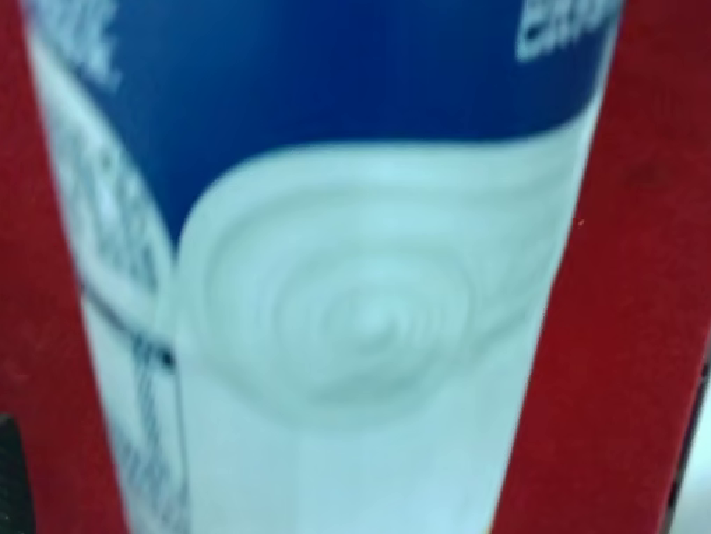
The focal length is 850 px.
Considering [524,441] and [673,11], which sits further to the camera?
[673,11]

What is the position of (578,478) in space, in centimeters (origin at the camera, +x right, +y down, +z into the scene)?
(9.3, 8.9, 35.9)

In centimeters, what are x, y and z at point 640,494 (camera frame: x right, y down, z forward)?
(11.9, 9.5, 35.8)

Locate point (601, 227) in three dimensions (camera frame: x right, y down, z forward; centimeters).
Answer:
(10.9, -1.8, 38.0)

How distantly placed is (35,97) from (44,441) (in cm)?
15.4

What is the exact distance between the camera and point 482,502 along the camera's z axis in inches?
13.99

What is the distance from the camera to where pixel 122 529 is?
0.355m

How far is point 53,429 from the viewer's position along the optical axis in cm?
36.3

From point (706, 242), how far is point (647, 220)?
27 millimetres

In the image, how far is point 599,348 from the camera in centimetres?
37.0

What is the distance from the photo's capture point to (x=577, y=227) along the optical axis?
0.379m

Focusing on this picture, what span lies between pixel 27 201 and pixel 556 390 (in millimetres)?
247

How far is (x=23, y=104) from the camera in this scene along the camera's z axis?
1.280 feet

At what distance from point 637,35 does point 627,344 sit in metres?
0.143

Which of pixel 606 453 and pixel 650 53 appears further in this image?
pixel 650 53

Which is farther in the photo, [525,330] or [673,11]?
[673,11]

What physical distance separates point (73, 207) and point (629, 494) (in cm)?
26.0

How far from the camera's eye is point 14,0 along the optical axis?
39.9 cm

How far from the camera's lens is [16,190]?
1.256 feet

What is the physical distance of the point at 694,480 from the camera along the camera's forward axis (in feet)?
1.438

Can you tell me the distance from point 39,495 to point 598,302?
0.823 feet
